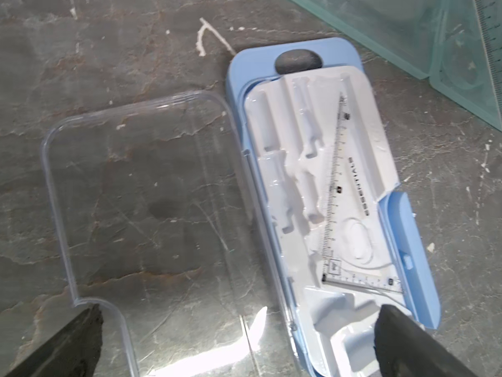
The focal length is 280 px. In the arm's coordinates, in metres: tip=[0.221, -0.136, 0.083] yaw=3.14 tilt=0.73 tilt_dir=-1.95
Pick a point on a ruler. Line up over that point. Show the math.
Ruler: pixel (350, 188)
Where the gripper would land: (200, 287)
Gap right in the image ≈ 0.091 m
Gap up in the image ≈ 0.054 m
Image right, in the arm's axes = (cos(yaw), sin(yaw)) = (cos(3.14), sin(3.14)) = (-1.000, 0.002)
Image up, in the arm's axes = (-sin(yaw), cos(yaw)) = (-0.002, -1.000)
Move = gap right × image right + gap up × image up = 0.091 × (-1.000, 0.002) + 0.054 × (-0.002, -1.000) = (-0.091, -0.054) m
New position = tip + move = (0.221, -0.136) + (-0.091, -0.054) = (0.130, -0.190) m
Distance to move = √((-0.091)² + (-0.054)²) = 0.106 m
Lined up before the move (within 0.02 m)? 0.106 ≥ 0.02, so no
